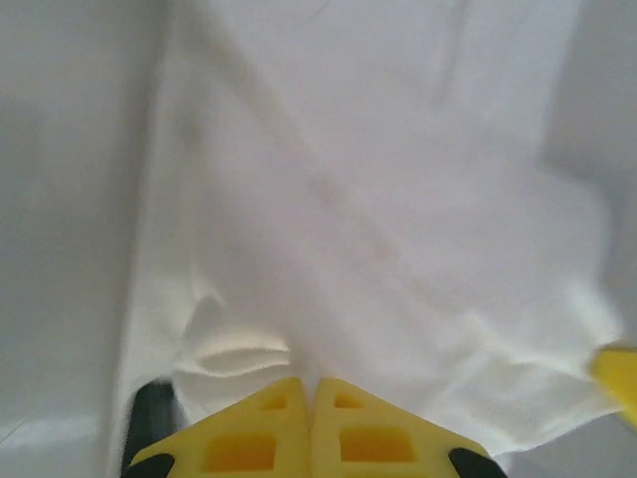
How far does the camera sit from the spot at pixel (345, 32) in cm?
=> Estimated at 17.0 cm.
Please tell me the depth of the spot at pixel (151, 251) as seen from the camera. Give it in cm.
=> Looks like 13.7 cm.
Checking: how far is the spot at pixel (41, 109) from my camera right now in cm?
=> Somewhere near 11.4 cm.
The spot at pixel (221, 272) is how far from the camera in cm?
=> The depth is 15.2 cm.
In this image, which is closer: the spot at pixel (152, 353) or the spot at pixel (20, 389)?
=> The closer one is the spot at pixel (20, 389).
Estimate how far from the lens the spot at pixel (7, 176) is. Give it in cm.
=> Depth: 11.2 cm.
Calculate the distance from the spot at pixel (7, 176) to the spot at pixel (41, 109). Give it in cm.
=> Estimated: 2.0 cm.
